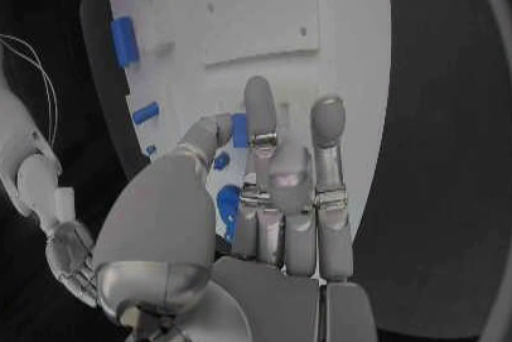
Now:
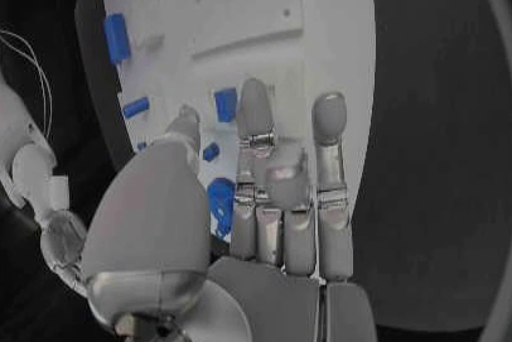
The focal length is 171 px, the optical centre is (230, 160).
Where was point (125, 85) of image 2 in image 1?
[134, 89]
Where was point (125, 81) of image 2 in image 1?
[134, 86]
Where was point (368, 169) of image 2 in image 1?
[376, 184]
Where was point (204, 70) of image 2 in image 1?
[217, 80]
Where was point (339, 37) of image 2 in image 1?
[354, 57]
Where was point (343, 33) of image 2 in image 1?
[358, 54]
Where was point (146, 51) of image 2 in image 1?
[156, 57]
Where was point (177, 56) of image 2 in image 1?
[188, 64]
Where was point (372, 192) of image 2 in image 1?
[379, 205]
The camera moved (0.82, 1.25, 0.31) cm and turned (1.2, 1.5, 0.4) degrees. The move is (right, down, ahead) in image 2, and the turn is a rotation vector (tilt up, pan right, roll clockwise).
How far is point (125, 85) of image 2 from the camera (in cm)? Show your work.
In image 1: (134, 89)
Lens distortion: too large to triangulate
Estimated depth ≈ 26.8 cm
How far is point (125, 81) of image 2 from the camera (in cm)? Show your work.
In image 1: (134, 86)
Lens distortion: too large to triangulate
Estimated depth ≈ 26.2 cm
